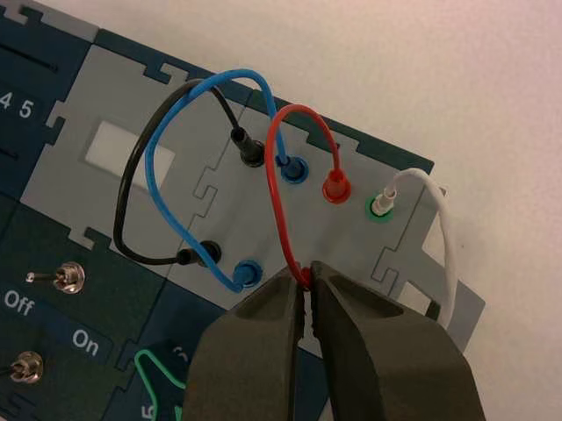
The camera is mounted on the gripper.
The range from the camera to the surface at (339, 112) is 27.6 cm.
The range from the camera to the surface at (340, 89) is 27.7 cm.
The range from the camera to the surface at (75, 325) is 20.1 cm.
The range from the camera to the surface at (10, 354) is 20.5 cm.
